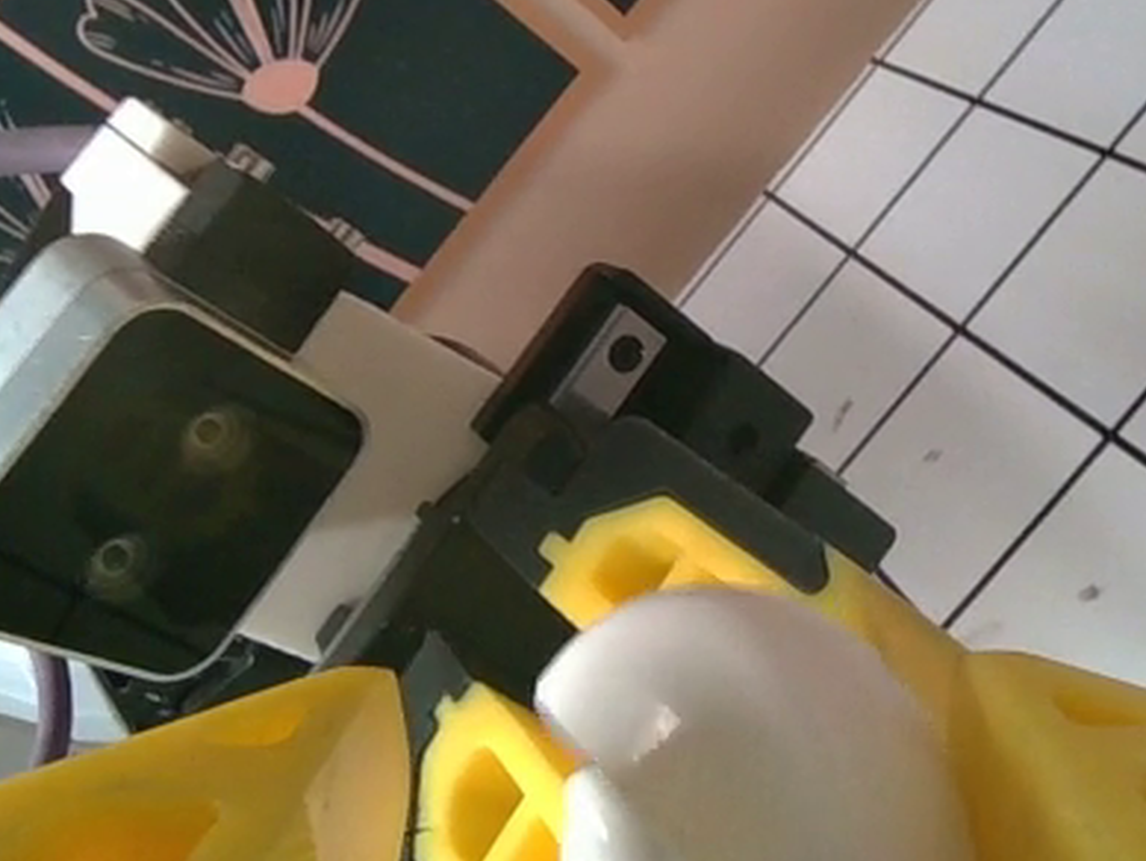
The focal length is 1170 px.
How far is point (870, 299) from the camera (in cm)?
57.5
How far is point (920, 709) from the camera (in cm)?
8.7
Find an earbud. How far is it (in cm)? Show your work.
Location: (767, 815)
Edges: (570, 787), (953, 787)
Size in pixels = 953 - 570 = 383 px
Real size ≈ 2.7 cm
Depth = focal length · real size / size in pixels = 1170 · 2.7 / 383 = 8.2 cm
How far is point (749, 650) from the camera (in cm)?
8.3
